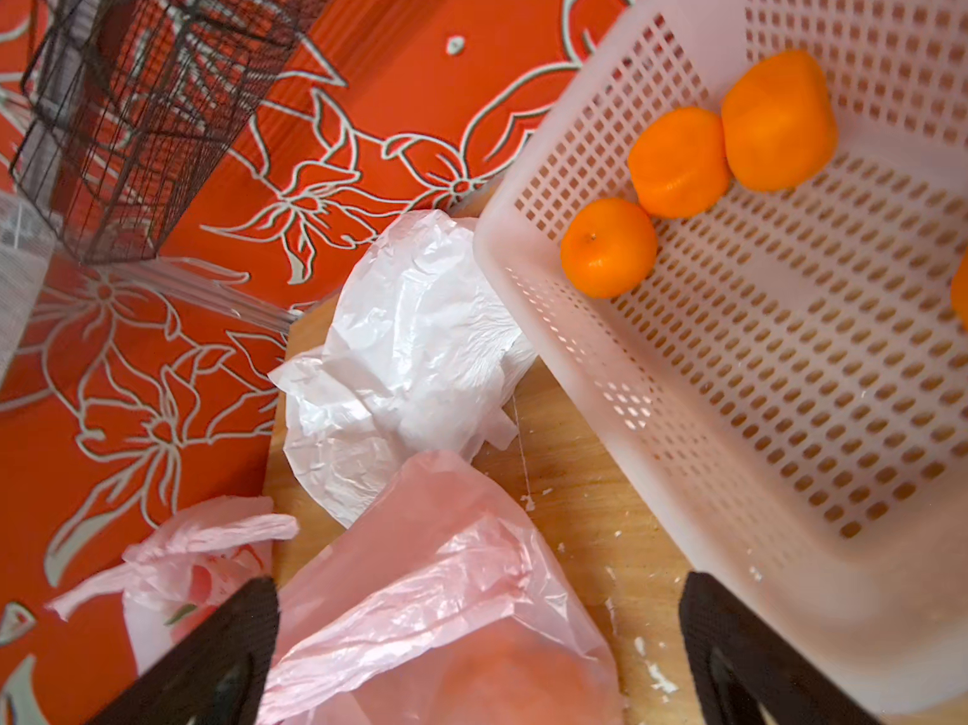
- Do you need to move left to be aligned with the orange @ 780,125? Return a boolean.
- false
- In the picture from the camera on the wrist, what's the up/down difference between the orange @ 780,125 and the gripper's direction line?
- up by 8.9 centimetres
- In this picture, how far from the camera is the orange @ 780,125?
- 25.6 centimetres
- Quick one: lateral offset from the jaws to the pale perforated plastic basket @ 873,474?
- right by 21.2 centimetres
- How far does the arm still need to advance before the fingertips are even with the pale perforated plastic basket @ 873,474?
- 12.0 centimetres
